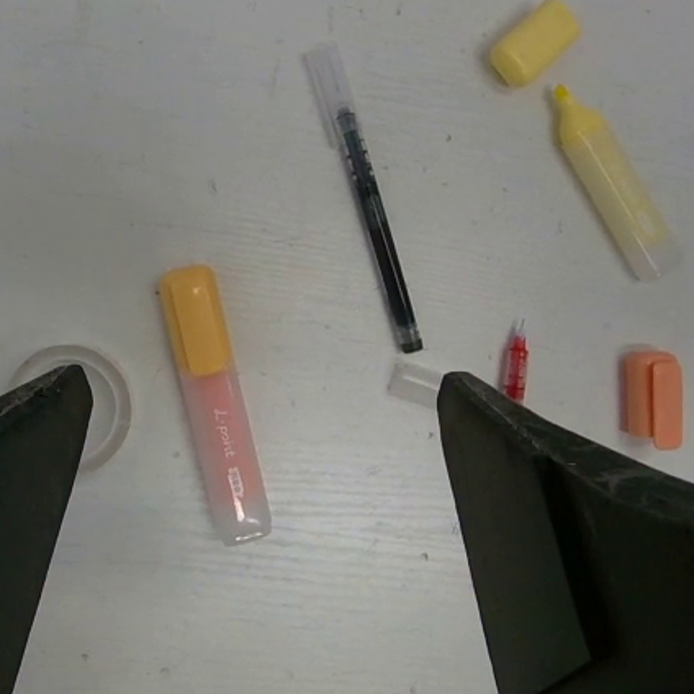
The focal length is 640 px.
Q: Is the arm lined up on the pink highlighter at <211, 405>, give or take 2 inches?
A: no
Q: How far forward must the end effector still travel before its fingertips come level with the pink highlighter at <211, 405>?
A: around 2.3 inches
